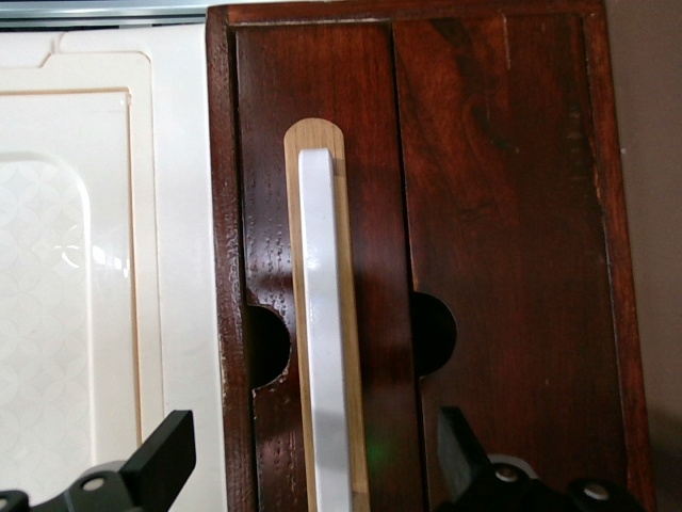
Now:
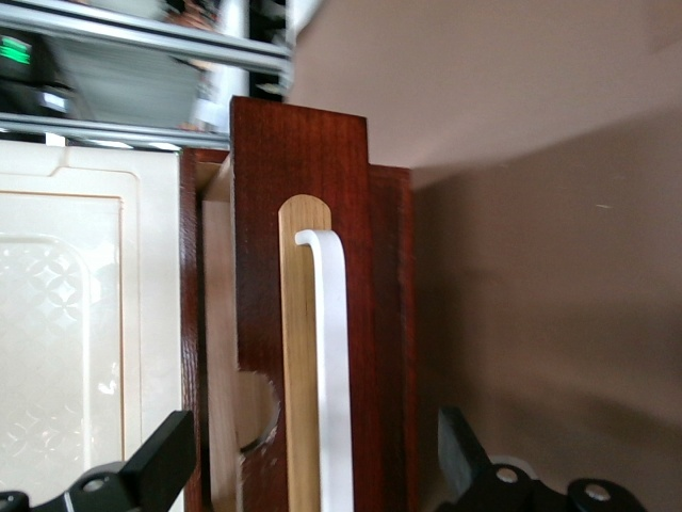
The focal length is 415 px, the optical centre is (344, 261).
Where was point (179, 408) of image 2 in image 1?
[217, 403]
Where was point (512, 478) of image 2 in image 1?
on the gripper
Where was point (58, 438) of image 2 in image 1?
[59, 433]
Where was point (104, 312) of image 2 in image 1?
[111, 253]
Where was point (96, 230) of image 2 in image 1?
[97, 138]
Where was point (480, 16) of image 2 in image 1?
out of view
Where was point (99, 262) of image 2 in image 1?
[103, 183]
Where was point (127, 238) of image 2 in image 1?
[137, 146]
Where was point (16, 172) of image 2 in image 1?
out of view
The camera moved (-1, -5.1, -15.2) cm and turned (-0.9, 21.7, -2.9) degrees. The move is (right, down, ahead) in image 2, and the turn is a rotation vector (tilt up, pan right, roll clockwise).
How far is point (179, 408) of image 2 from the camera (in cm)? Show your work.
Match in image 1: (217, 403)
Lens distortion: small
With the camera's turn undone = (217, 403) rotated by (0.9, -21.7, 2.9) degrees = (3, 415)
Parallax in x = 3 - 179 = -176 px
Pixels from centre = 3 - 344 = -341 px
Depth = (focal length * move right - pixels from centre * move ahead) / parallax = (415 * (-1) - (-341) * (-15.2)) / (-176) = (-415 - 5183.2) / (-176) = -5598.2 / (-176) = 31.8 cm
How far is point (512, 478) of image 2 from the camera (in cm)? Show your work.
Match in image 1: it moves with the camera, so can't triangulate
Depth ~ 9.9 cm
